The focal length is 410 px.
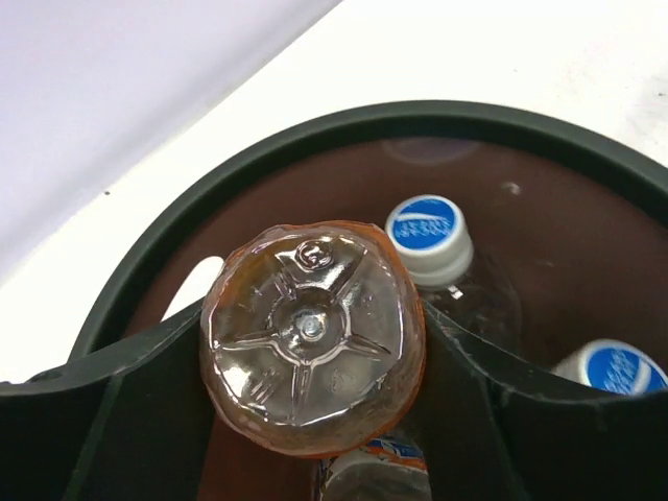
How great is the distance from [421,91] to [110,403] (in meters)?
0.457

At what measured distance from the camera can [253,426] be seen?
10.1 centimetres

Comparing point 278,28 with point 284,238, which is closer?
point 284,238

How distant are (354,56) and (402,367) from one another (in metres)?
0.474

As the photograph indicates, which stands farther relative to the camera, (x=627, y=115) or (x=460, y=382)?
(x=627, y=115)

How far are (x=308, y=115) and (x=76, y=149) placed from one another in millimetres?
260

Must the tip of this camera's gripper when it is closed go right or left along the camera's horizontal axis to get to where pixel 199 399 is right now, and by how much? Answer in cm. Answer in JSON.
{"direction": "left", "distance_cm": 3.1}

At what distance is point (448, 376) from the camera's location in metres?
0.093

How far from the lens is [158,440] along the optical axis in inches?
3.44

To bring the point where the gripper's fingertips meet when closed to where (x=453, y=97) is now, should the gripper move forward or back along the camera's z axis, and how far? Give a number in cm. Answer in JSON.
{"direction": "forward", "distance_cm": 29.1}

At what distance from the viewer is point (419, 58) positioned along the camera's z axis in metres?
0.473

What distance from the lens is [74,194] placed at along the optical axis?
0.481m

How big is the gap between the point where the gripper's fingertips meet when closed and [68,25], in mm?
399

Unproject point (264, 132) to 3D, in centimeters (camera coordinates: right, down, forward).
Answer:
(-7.8, -14.3, 47.4)

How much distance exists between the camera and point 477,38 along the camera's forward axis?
0.468 metres

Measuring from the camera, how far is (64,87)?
0.403 meters

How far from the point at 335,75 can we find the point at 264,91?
89 mm

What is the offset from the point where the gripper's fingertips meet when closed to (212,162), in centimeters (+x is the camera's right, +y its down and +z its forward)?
(-13.3, -12.5, 32.4)

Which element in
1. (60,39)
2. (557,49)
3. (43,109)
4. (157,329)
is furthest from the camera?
(557,49)

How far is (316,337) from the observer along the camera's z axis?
0.363ft

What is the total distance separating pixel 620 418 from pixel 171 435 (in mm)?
89

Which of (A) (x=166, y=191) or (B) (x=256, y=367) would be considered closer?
(B) (x=256, y=367)

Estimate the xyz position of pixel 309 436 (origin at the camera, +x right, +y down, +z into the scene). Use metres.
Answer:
(-0.005, 0.044, 0.100)

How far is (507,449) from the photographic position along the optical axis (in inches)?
2.41

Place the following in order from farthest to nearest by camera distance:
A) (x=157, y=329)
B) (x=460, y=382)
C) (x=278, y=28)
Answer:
(x=278, y=28), (x=157, y=329), (x=460, y=382)

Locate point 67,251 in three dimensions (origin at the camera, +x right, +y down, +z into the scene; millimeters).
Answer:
(-305, -5, 468)
